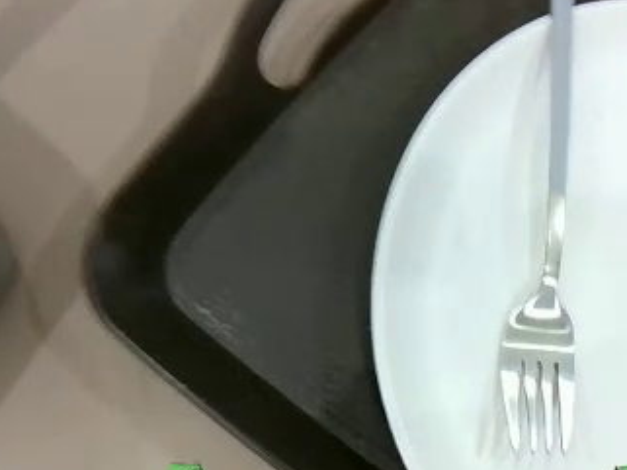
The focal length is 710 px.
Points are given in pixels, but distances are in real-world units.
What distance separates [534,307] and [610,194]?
5.5 cm

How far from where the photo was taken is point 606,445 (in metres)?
0.231

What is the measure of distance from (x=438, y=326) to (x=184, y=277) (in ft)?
0.300

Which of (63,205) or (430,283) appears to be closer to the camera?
(430,283)

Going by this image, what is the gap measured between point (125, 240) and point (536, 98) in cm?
15.9

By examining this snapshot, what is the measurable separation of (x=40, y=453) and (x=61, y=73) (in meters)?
0.145

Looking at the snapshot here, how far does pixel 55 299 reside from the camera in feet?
0.821

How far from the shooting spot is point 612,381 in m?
0.237

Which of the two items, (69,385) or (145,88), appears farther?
(145,88)

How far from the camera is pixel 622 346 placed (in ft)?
0.787

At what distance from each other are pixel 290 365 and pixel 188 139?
0.091 metres

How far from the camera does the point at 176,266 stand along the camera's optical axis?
0.252 m

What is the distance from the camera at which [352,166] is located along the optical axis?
0.852 ft

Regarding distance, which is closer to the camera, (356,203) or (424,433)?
(424,433)

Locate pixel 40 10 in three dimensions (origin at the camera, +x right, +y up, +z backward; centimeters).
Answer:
(-11.6, 9.4, -27.3)

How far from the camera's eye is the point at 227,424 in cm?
24.1

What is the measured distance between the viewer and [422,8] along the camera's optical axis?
10.74 inches

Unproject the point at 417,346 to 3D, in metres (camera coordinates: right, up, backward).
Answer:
(0.034, -0.036, -0.228)

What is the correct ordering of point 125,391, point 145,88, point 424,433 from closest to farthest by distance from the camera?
1. point 424,433
2. point 125,391
3. point 145,88

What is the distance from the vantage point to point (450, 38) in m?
0.270

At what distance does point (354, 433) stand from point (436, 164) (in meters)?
0.098

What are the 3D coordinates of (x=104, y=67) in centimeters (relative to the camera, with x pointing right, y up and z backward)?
(-8.4, 6.6, -26.7)

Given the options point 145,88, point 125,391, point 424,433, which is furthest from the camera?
point 145,88
